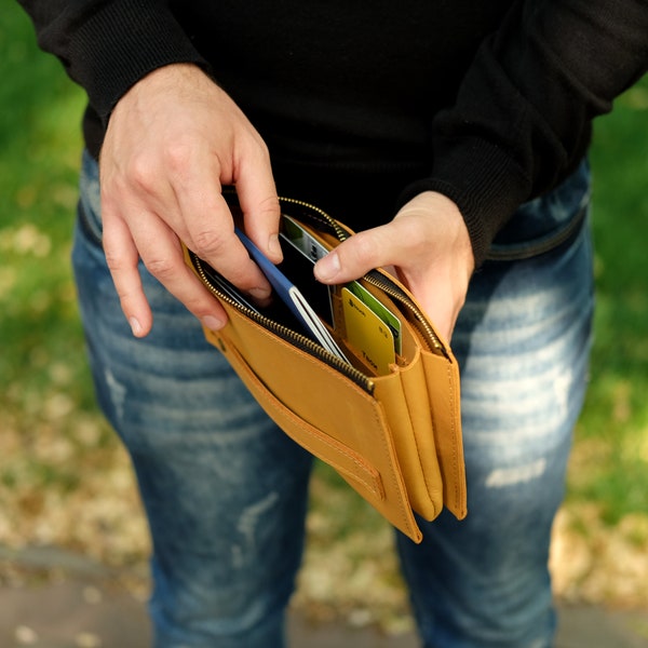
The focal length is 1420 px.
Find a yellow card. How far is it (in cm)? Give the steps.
Position in the image: (367, 333)
Edge pixels: (342, 288), (388, 373)
Apparent size = √((388 − 342)² + (373 − 288)²) = 97 px
Actual size ≈ 5.9 cm
Depth = focal length × actual size ÷ apparent size = 1420 × 5.9 ÷ 97 = 86.4 cm
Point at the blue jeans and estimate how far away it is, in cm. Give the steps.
Position in the image: (264, 472)
Edge pixels: (138, 472), (570, 429)
Apparent size = √((570 − 138)² + (472 − 429)²) = 434 px
Actual size ≈ 32.6 cm
Depth = focal length × actual size ÷ apparent size = 1420 × 32.6 ÷ 434 = 106.7 cm
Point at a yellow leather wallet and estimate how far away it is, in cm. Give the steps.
Position in the image: (350, 390)
Edge pixels: (227, 196), (463, 516)
Apparent size = √((463 − 227)² + (516 − 196)²) = 398 px
Actual size ≈ 24.0 cm
Depth = focal length × actual size ÷ apparent size = 1420 × 24.0 ÷ 398 = 85.6 cm
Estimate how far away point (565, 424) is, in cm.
107.4
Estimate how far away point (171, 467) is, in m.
1.074
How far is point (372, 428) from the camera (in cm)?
82.8
